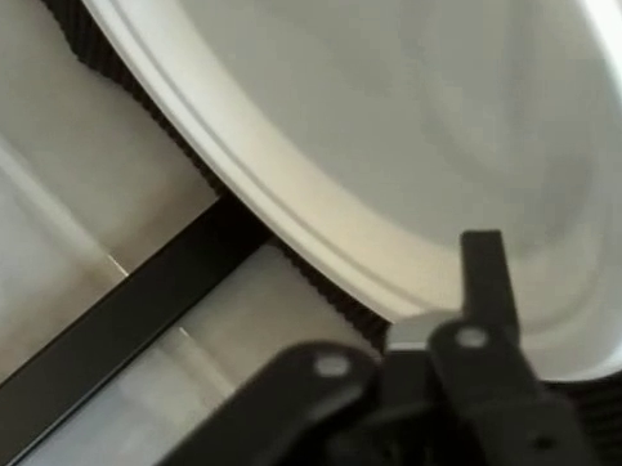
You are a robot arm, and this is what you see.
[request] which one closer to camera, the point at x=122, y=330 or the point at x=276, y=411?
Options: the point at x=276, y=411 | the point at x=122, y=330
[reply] the point at x=276, y=411
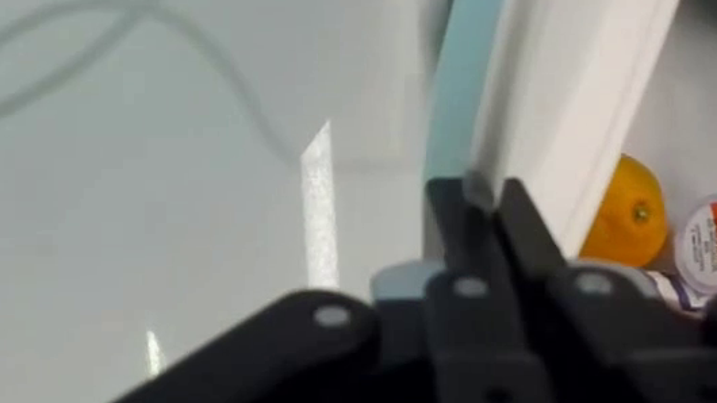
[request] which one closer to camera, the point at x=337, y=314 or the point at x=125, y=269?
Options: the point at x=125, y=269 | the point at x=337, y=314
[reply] the point at x=337, y=314
